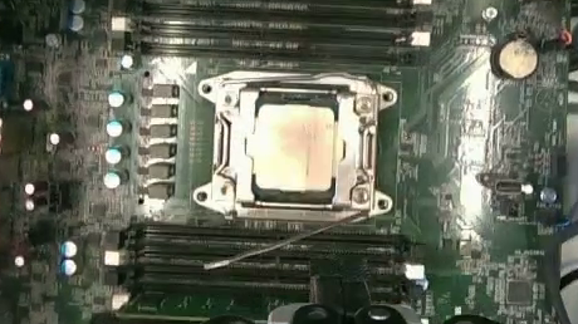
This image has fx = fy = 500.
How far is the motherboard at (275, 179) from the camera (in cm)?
26.7
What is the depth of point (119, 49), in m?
0.245
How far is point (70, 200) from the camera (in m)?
0.261
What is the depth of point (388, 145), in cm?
26.5
